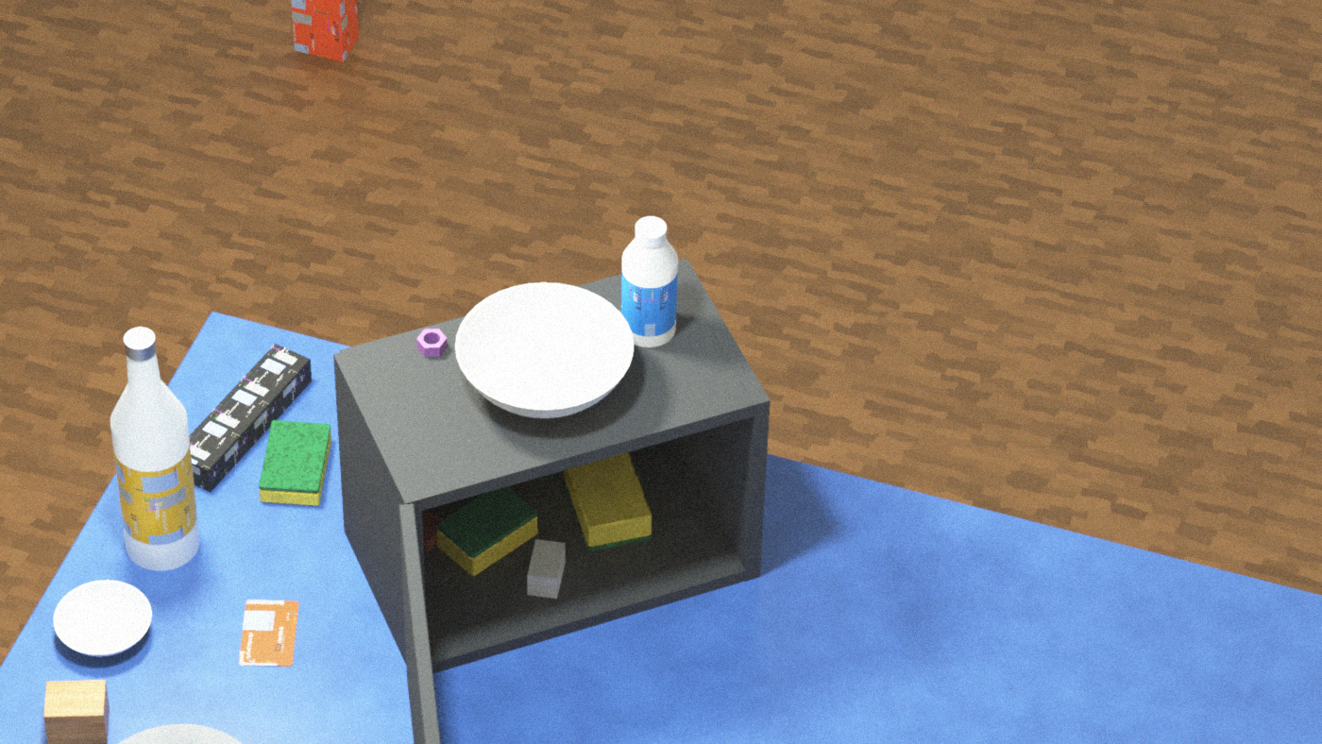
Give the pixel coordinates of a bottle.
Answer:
[153,464]

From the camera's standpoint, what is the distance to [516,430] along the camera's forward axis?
142.89 inches

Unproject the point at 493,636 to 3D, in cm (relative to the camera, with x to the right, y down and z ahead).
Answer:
(-16.9, 26.6, 376.8)

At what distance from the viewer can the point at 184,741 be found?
12.044 ft

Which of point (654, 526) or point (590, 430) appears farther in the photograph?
point (654, 526)

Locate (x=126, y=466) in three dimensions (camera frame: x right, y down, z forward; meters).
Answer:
(-0.534, 0.095, 3.740)

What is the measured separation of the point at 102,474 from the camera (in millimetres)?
5148

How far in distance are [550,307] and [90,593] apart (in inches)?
21.99

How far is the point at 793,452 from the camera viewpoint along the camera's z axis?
5.20 m

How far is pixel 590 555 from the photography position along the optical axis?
3846mm

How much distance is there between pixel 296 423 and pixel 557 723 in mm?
474

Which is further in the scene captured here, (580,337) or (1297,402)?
(1297,402)

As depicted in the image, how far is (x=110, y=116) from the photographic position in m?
5.66

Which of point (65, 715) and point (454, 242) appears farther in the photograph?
point (454, 242)

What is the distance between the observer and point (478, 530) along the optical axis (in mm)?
3821

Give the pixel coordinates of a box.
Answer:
[246, 414]

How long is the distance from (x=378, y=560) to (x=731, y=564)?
0.37 m

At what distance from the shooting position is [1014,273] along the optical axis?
5.46 metres

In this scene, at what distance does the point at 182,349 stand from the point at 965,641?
1839 mm
